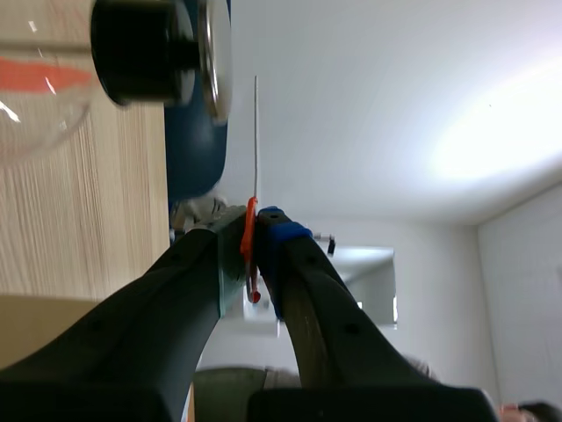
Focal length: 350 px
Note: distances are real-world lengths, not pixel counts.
From pixel (x=525, y=212) to pixel (x=274, y=152) it is 160 centimetres.
Of pixel (x=431, y=257) and pixel (x=274, y=152), the one in front from the camera's view is pixel (x=274, y=152).
Measured from the camera, pixel (x=526, y=160) is 168 centimetres away.
Along the camera's viewing axis, pixel (x=478, y=297) is 242 centimetres out.
